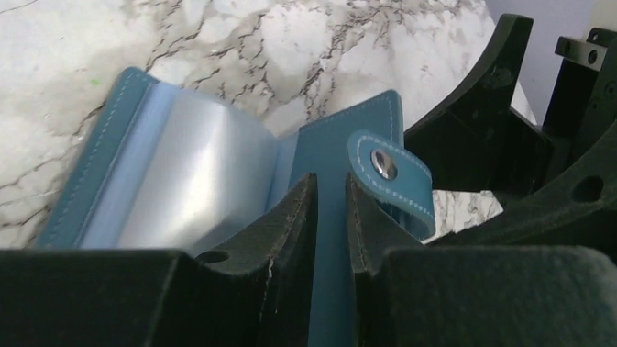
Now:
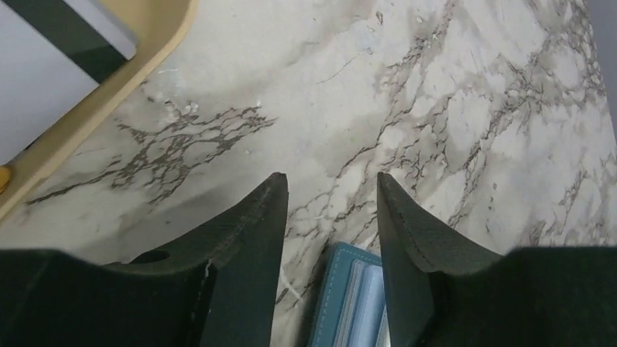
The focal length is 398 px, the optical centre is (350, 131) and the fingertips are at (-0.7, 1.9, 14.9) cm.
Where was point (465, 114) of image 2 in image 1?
[291, 32]
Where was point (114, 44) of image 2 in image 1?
out of view
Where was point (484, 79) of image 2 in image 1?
out of view
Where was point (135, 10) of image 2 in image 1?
out of view
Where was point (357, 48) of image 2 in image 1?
out of view
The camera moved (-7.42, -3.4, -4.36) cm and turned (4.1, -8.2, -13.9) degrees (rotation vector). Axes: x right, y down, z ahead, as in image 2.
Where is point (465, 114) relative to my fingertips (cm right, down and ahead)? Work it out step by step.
In image 1: (291, 32)
Lens distortion: small
Without the rotation = (291, 32) rotated by (-4.1, 8.2, 13.9) degrees = (370, 58)
Shift in x = 370 − 465 = -95 px
Pixels from centre = 370 − 350 = 20 px
Depth = (focal length × move right − pixels from centre × move ahead) ÷ shift = (398 × (-7.42) − 20 × (-4.36)) ÷ (-95) = (-2953.16 − (-87.2)) ÷ (-95) = -2865.96 ÷ (-95) = 30.2 cm
Right of the camera = (x − centre x) × depth ÷ focal length = (465 − 350) × 30.2 ÷ 398 = 8.7 cm
Down from the camera = (y − centre y) × depth ÷ focal length = (114 − 131) × 30.2 ÷ 398 = -1.3 cm
From the fingertips = (right, down, depth) − fingertips = (8.7, -1.3, 30.2) − (-0.7, 1.9, 14.9) = (9.4, -3.2, 15.3) cm
Between the fingers? no
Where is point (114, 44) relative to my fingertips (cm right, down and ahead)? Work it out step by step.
In image 1: out of view, so can't triangulate
Depth by eye ≈ 12.9 cm
Right of the camera = (x − centre x) × depth ÷ focal length = (114 − 350) × 12.9 ÷ 398 = -7.6 cm
Down from the camera = (y − centre y) × depth ÷ focal length = (44 − 131) × 12.9 ÷ 398 = -2.8 cm
From the fingertips = (right, down, depth) − fingertips = (-7.6, -2.8, 12.9) − (-0.7, 1.9, 14.9) = (-6.9, -4.7, -2.0) cm
Between the fingers? no
